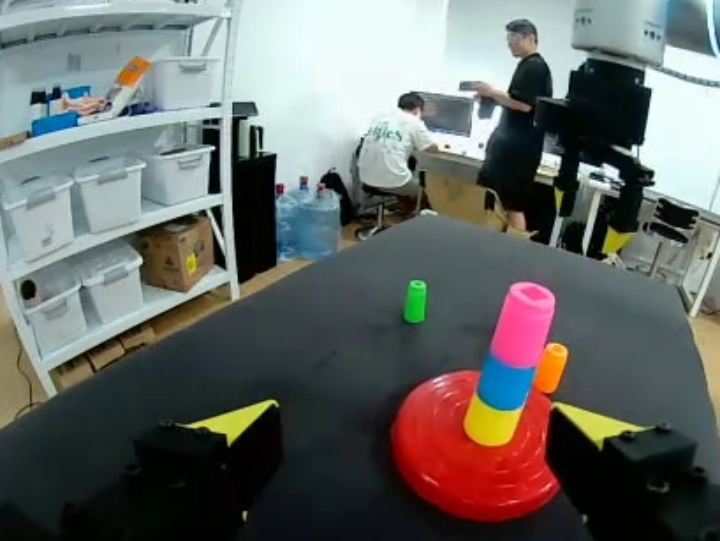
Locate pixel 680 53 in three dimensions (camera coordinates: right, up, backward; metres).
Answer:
(2.468, 1.787, -1.731)

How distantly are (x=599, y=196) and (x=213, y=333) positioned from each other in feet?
8.46

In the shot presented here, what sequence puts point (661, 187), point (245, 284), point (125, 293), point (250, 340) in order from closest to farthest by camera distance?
point (250, 340) < point (125, 293) < point (245, 284) < point (661, 187)

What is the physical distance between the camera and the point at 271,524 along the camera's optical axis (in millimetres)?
231

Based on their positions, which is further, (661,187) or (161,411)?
(661,187)

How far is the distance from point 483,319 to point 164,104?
1.41 metres

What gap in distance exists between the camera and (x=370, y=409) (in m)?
0.35

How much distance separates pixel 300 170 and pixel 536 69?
5.843 ft

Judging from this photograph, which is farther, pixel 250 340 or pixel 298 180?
pixel 298 180

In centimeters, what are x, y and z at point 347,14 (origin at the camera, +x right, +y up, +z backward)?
(-17.0, 200.8, -243.5)

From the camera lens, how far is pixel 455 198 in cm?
197.8

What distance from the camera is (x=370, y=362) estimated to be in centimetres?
42.1

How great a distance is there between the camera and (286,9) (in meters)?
2.03

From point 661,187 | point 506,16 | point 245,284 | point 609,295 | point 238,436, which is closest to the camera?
point 238,436

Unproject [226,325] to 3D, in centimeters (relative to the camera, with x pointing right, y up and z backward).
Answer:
(-17.9, -7.1, -46.8)

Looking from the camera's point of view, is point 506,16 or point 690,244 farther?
point 506,16

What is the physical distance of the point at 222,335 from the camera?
1.462ft

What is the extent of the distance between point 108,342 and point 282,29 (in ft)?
6.98

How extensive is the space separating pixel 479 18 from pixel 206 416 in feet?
11.95

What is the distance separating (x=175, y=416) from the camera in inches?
12.46

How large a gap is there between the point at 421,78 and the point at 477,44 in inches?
25.76

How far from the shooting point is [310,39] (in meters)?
2.29

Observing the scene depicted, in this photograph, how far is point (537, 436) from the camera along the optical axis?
283 mm
